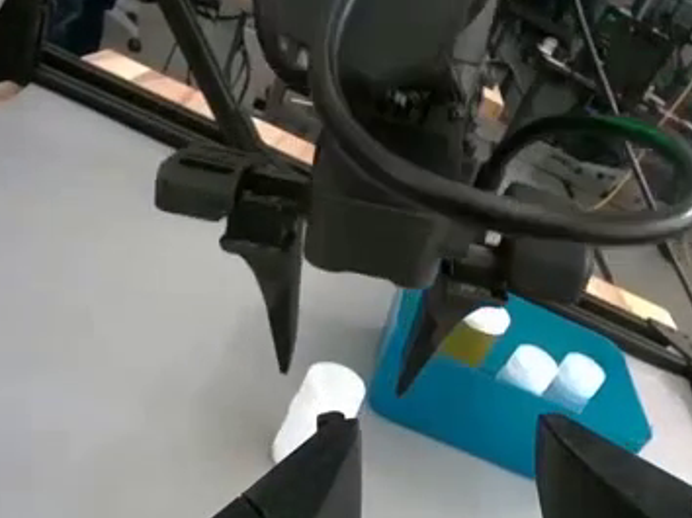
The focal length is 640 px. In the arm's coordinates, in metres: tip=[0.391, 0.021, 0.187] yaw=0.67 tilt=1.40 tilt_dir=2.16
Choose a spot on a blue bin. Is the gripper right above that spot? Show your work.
Blue bin: at (460, 405)
Where the gripper would land: below the picture
Gap right in the picture: about 0.096 m
Gap up in the picture: about 0.255 m
Picture right, in the arm's axes = (cos(yaw), sin(yaw)) = (cos(0.67), sin(0.67)) = (0.784, 0.621)
Picture up, in the arm's axes = (-sin(yaw), cos(yaw)) = (-0.621, 0.784)
Move = gap right * picture right + gap up * picture up = 0.096 * (0.784, 0.621) + 0.255 * (-0.621, 0.784) = (-0.083, 0.260) m
Goal = tip + move = (0.391, 0.021) + (-0.083, 0.260) = (0.308, 0.281) m
Length of the move = sqrt((-0.083)^2 + 0.260^2) = 0.273 m
Lined up (within 0.02 m)? 0.273 >= 0.02, so no
